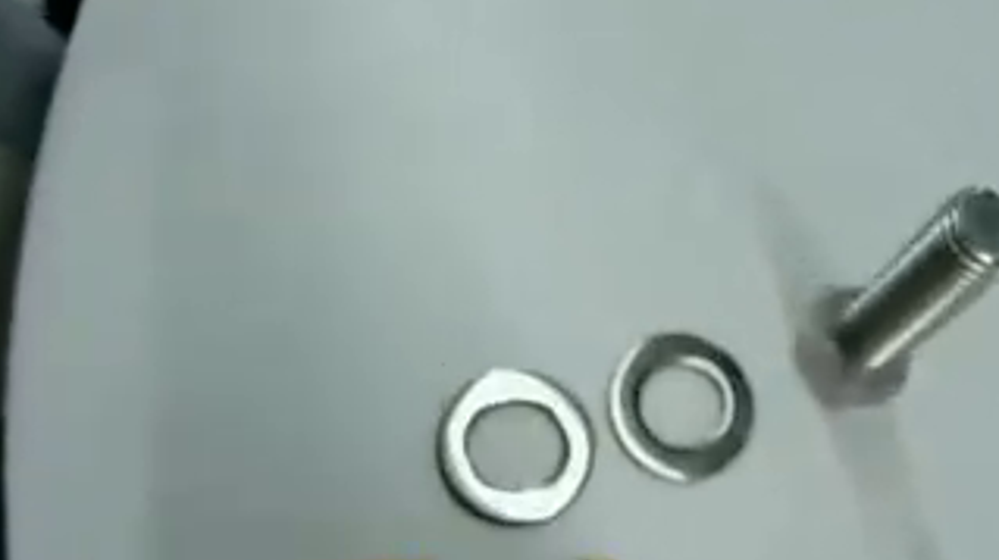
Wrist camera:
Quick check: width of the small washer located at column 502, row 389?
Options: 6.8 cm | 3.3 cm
3.3 cm
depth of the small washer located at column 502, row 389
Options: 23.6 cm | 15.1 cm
15.1 cm
